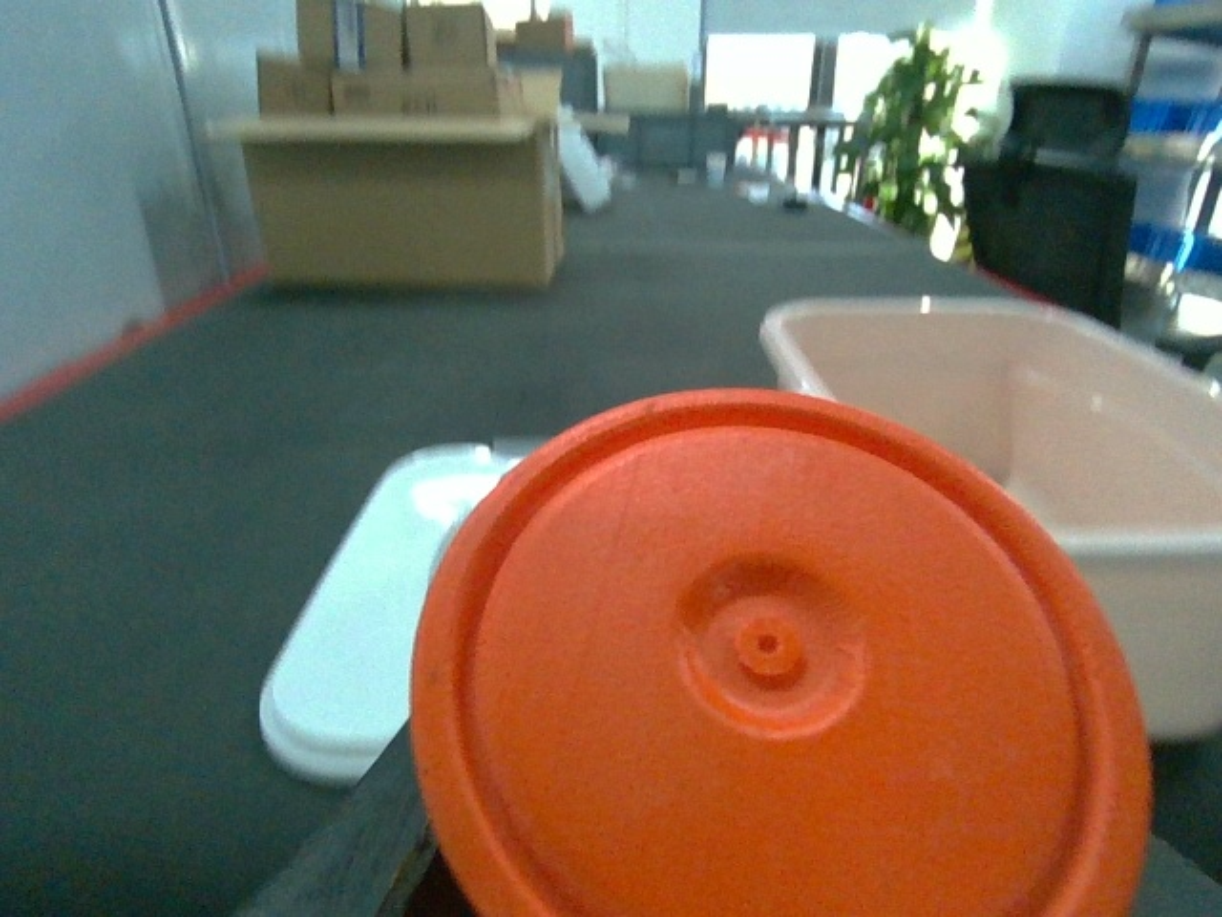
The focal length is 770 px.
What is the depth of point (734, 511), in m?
0.065
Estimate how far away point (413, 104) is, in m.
1.134
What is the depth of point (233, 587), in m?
0.507
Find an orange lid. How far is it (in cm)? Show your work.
Pixel: (757, 660)
Edge pixels: (417, 654), (1119, 654)
Size in the image = 1119 − 417 = 702 px
True size ≈ 5.7 cm
Depth = focal length × true size / size in the image = 770 × 5.7 / 702 = 6.3 cm
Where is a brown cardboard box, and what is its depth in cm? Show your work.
Pixel: (440, 90)
Edge pixels: (333, 91), (520, 91)
Size in the image = 520 − 333 = 187 px
True size ≈ 27.6 cm
Depth = focal length × true size / size in the image = 770 × 27.6 / 187 = 113.6 cm
